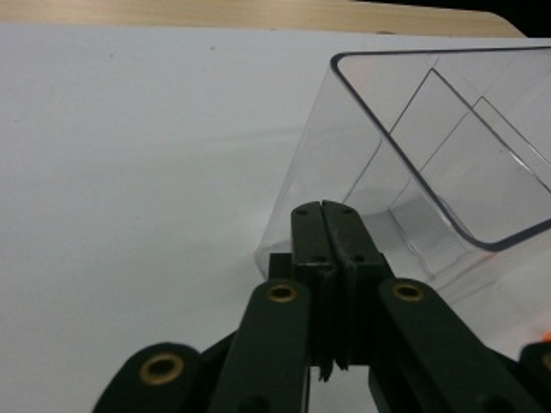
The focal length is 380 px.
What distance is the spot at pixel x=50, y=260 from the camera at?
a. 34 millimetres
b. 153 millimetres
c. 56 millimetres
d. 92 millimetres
b
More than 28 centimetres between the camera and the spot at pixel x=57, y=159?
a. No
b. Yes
a
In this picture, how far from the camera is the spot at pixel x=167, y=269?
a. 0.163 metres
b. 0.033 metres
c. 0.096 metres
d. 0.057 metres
a
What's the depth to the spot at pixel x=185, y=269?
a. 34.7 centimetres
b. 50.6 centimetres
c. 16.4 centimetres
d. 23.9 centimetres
c
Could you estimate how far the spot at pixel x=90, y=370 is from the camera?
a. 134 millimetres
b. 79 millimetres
a
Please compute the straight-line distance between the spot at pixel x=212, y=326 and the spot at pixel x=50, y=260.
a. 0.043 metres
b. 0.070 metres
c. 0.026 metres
b
